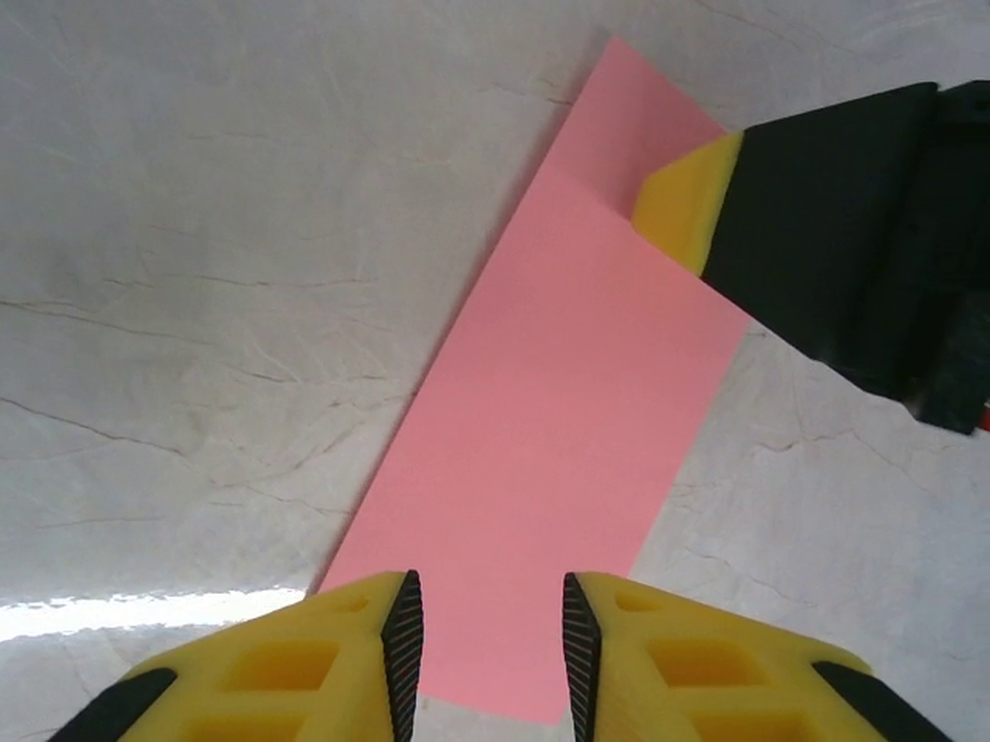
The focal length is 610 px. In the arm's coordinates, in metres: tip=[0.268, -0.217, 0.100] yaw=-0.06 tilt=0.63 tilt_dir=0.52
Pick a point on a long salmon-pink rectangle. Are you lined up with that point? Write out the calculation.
Long salmon-pink rectangle: at (566, 433)
Going straight down, the gripper lands at: (329, 473)
Offset right in the image: about 0.078 m
Offset up in the image: about 0.002 m
Image right, in the arm's axes = (cos(yaw), sin(yaw)) = (cos(-0.06), sin(-0.06)) = (0.998, -0.060)
Image up, in the arm's axes = (-sin(yaw), cos(yaw)) = (0.060, 0.998)
Move = offset right * image right + offset up * image up = 0.078 * (0.998, -0.060) + 0.002 * (0.060, 0.998) = (0.078, -0.003) m
Target = tip + move = (0.268, -0.217) + (0.078, -0.003) = (0.346, -0.220) m
Length of the move = sqrt(0.078^2 + (-0.003)^2) = 0.078 m
Lined up (within 0.02 m)? 0.078 >= 0.02, so no
